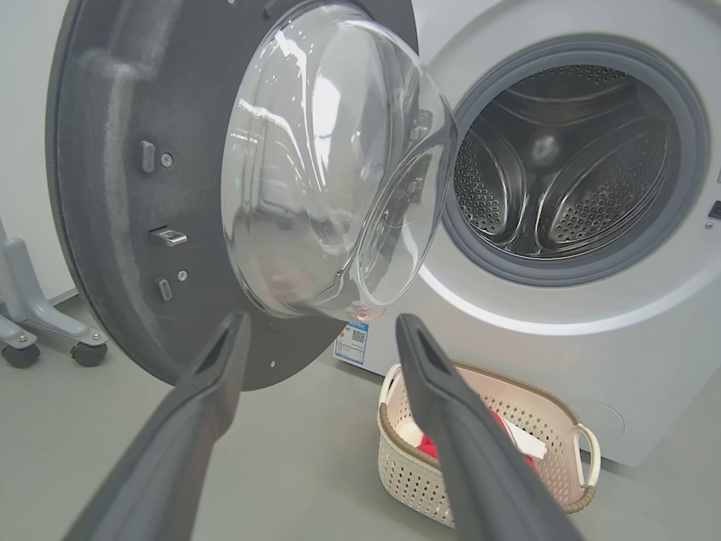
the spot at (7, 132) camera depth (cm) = 61.5
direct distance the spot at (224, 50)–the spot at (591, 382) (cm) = 66.5
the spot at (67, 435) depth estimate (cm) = 46.8
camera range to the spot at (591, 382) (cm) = 59.6
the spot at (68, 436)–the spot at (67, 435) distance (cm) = 0.4
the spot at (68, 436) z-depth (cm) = 46.6
